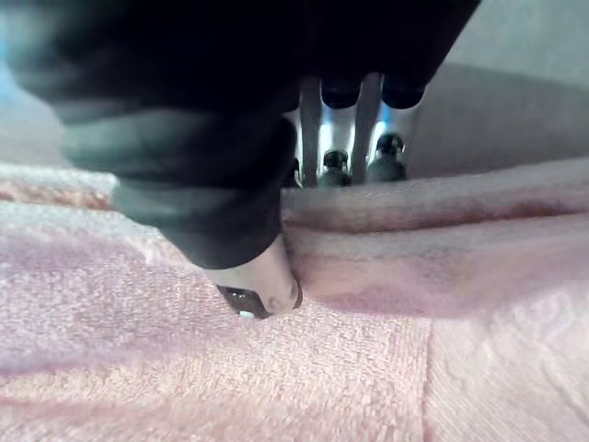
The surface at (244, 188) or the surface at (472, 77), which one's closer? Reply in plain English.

The surface at (244, 188) is nearer the lens.

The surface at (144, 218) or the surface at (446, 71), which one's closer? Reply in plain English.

The surface at (144, 218) is nearer the lens.

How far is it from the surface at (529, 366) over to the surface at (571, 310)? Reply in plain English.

I get 32 mm.

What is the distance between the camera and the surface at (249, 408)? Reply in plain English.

It's about 123 mm away.

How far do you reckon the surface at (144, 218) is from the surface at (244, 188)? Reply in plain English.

roughly 24 mm

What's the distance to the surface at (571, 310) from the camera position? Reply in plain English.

Depth: 123 mm.

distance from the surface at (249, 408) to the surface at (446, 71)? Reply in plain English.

171 mm

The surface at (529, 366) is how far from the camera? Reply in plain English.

Somewhere near 126 mm.

